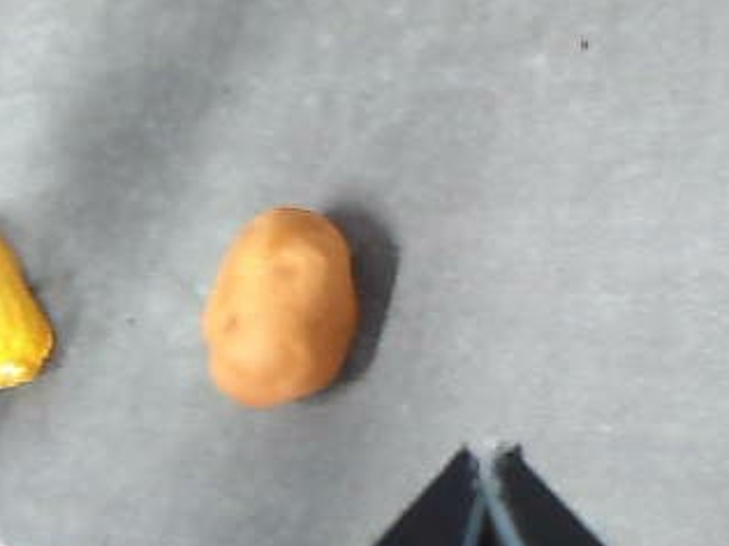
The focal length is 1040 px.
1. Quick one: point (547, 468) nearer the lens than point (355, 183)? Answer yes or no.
Yes.
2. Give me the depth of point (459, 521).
Approximately 10.6 centimetres.
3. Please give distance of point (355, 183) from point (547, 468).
Approximately 17.9 centimetres.
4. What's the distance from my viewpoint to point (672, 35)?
Approximately 43.7 centimetres.
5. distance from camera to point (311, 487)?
Approximately 47.1 centimetres.
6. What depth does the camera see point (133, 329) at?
Approximately 56.8 centimetres.
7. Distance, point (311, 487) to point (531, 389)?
Approximately 11.3 centimetres.
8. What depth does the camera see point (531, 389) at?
Approximately 42.3 centimetres.
